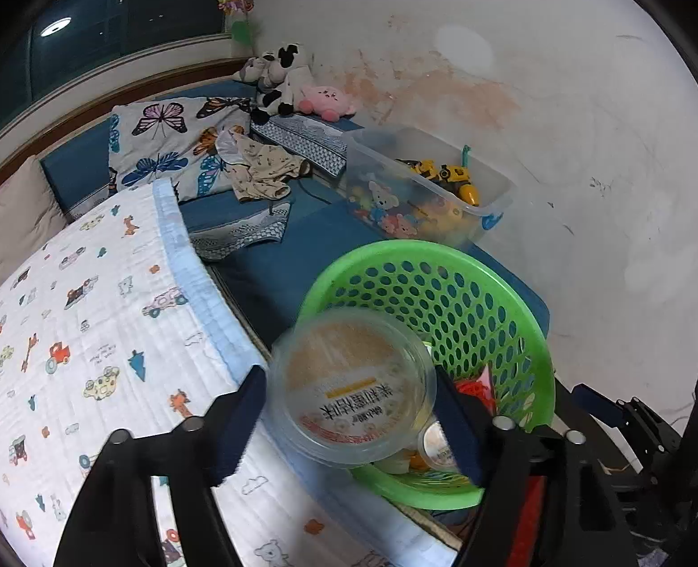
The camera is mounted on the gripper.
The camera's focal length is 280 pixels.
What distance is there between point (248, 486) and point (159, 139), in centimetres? 107.5 cm
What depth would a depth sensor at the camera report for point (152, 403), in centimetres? 16.3 cm
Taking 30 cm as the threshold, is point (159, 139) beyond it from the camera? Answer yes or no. Yes
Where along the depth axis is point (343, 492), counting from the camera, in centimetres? 14.8 cm
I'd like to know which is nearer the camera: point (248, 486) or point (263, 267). Point (248, 486)
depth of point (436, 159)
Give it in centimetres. 79.4 cm
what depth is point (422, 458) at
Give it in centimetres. 26.1 cm
